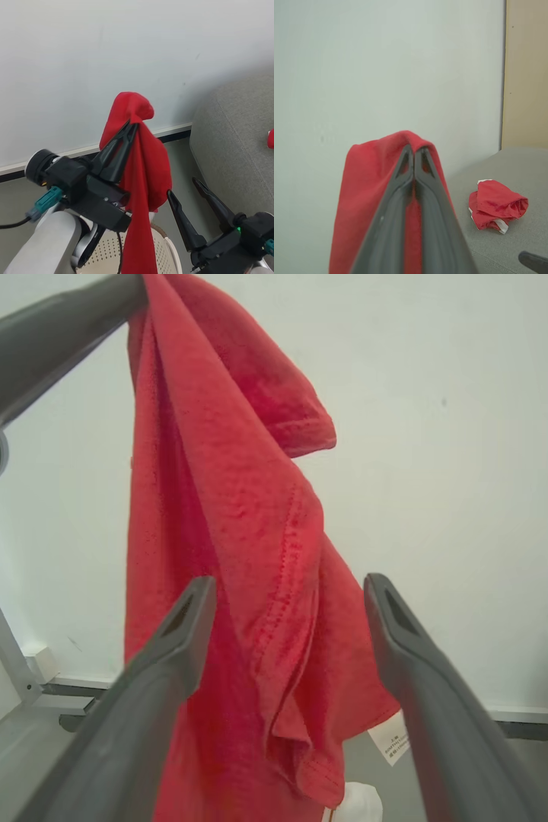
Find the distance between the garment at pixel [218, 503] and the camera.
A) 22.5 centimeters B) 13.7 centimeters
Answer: B
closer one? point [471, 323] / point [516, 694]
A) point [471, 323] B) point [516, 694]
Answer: A
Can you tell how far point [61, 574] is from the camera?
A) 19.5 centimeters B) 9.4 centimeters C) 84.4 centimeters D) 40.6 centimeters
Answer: C
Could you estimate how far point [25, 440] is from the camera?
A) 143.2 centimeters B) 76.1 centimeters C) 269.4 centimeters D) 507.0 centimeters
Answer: B
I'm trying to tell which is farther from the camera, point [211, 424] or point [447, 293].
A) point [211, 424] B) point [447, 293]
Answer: B
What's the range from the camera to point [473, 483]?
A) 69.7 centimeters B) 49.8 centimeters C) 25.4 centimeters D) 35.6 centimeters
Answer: B
